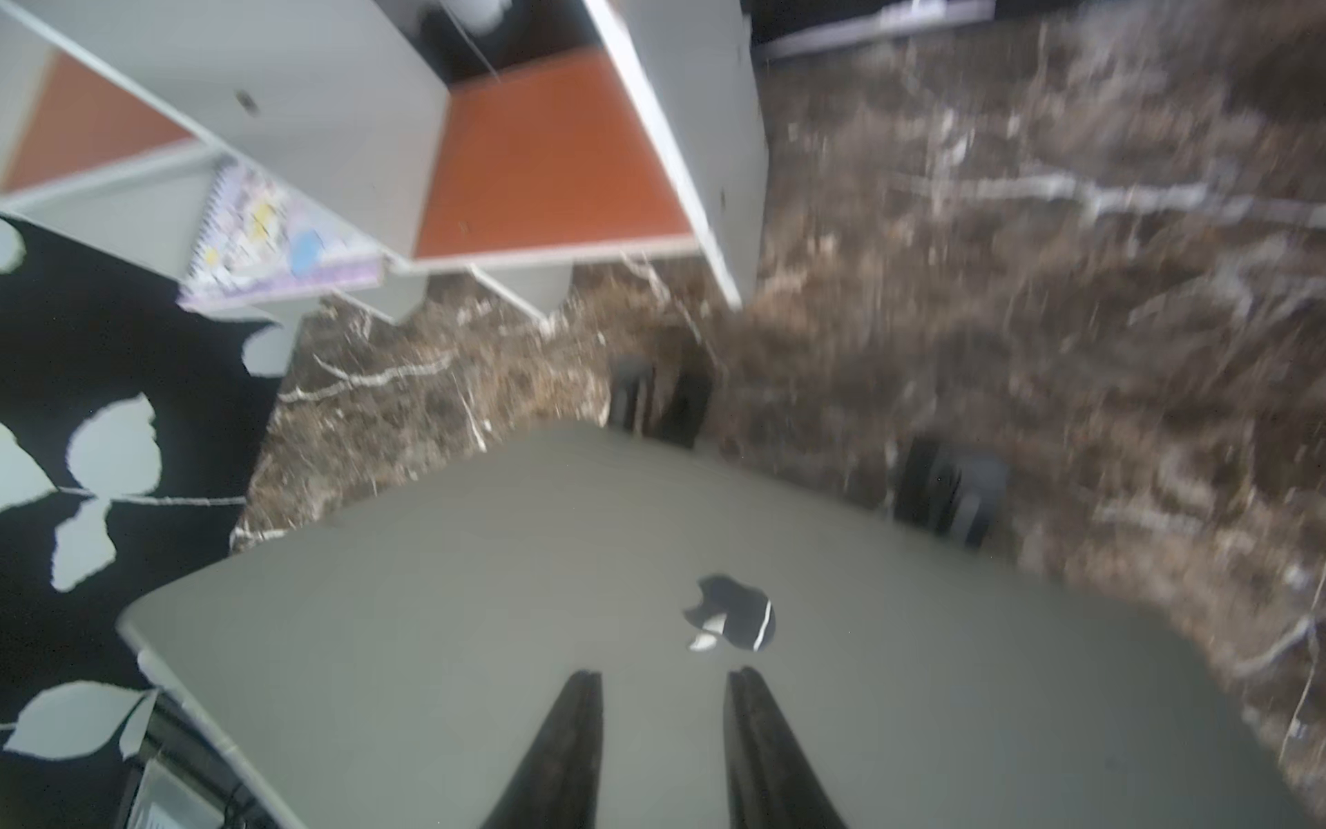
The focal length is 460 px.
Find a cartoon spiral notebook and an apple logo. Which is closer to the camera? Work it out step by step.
Cartoon spiral notebook: at (273, 249), depth ≈ 44.1 cm
Apple logo: at (734, 611), depth ≈ 18.3 cm
Depths: 18.3 < 44.1
Closer to the camera: apple logo
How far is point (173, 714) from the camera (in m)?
0.546
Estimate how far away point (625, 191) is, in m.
0.306
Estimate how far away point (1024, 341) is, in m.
0.312
